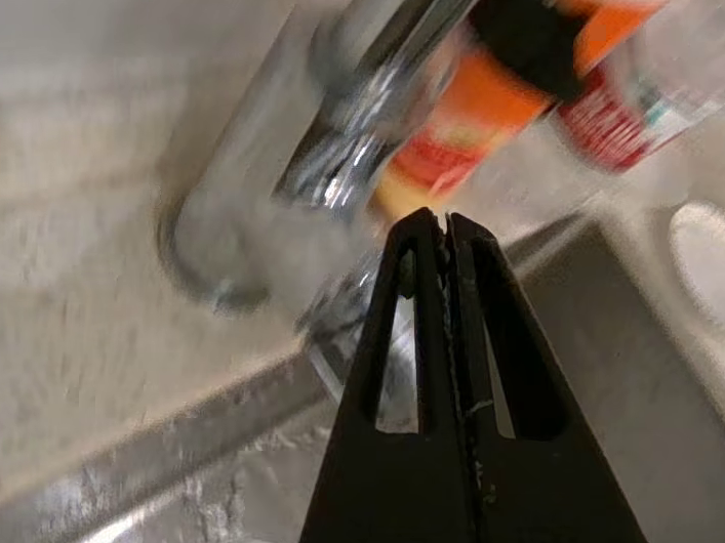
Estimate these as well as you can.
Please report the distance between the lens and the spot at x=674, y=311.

About 40 cm

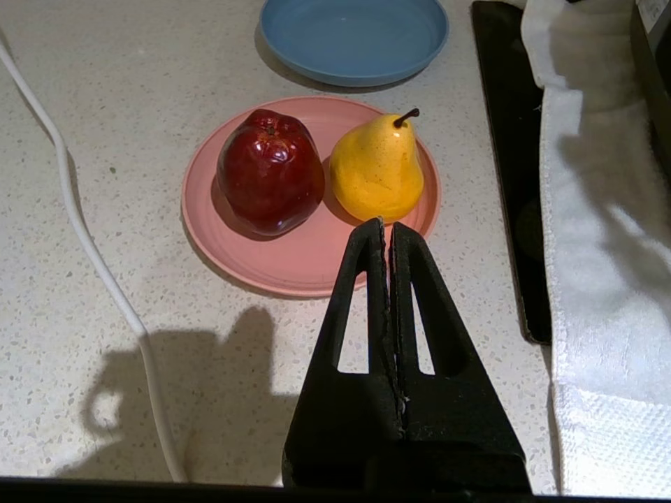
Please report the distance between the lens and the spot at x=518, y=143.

About 42 cm

